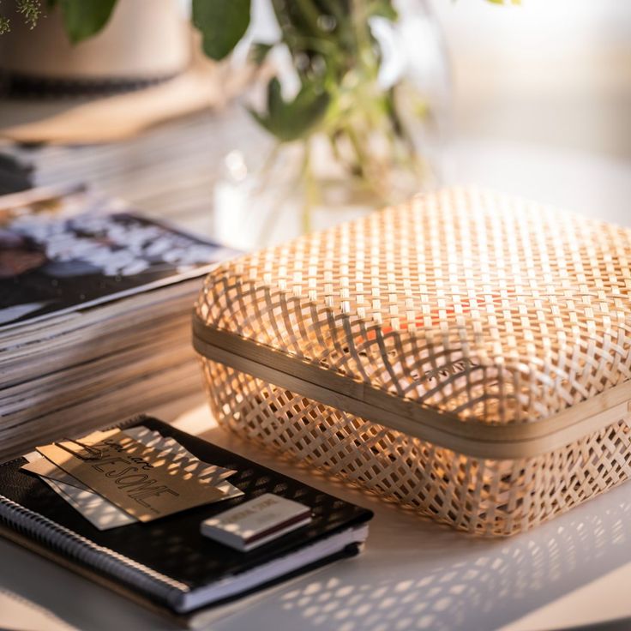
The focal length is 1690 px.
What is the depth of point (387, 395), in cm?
88.8
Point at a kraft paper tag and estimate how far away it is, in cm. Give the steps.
Location: (131, 474)
Opposite edges: (39, 447), (215, 500)
Size in the image = √((215 − 39)² + (500 − 447)²) = 184 px
Real size ≈ 10.1 cm
Depth = focal length × real size / size in the image = 1690 × 10.1 / 184 = 92.8 cm
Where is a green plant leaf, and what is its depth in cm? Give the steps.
Location: (292, 111)
Opposite edges: (257, 121), (330, 100)
Size in the image = √((330 − 257)² + (121 − 100)²) = 76 px
Real size ≈ 5.2 cm
Depth = focal length × real size / size in the image = 1690 × 5.2 / 76 = 115.6 cm
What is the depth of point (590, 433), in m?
0.884
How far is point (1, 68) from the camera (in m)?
1.327
